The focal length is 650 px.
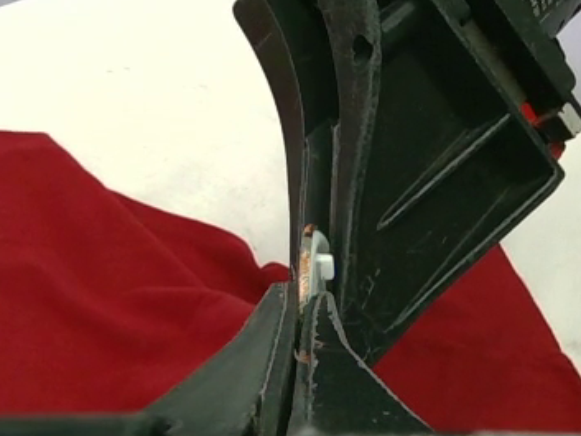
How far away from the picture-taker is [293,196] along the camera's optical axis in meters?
0.194

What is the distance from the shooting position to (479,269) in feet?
1.576

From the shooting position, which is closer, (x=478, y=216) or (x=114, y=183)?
(x=478, y=216)

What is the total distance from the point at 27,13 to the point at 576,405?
2.094 feet

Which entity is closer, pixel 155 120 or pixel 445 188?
pixel 445 188

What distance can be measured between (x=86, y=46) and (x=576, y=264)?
19.77 inches

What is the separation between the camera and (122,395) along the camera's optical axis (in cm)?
36.2

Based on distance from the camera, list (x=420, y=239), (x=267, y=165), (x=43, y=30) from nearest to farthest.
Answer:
(x=420, y=239) < (x=267, y=165) < (x=43, y=30)

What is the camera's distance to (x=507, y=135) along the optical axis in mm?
173

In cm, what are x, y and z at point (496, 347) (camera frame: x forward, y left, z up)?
(42.2, -13.7, -8.6)

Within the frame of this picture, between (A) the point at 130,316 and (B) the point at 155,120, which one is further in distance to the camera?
(B) the point at 155,120

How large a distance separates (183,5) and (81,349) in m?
0.500

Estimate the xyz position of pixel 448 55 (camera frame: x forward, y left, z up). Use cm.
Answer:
(17.1, -4.2, 4.3)

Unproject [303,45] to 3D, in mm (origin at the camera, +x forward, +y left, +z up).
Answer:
(199, -4, 53)

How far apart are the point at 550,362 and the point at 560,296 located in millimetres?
72

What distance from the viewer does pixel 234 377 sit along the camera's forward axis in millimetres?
91

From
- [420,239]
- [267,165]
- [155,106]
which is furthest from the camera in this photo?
[155,106]

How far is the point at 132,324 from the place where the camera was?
1.316 feet

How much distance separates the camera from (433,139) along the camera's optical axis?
0.174m

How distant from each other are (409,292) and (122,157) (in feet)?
1.326

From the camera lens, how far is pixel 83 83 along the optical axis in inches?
23.81

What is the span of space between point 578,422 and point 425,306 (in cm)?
28.2

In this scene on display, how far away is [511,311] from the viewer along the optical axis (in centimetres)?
45.0
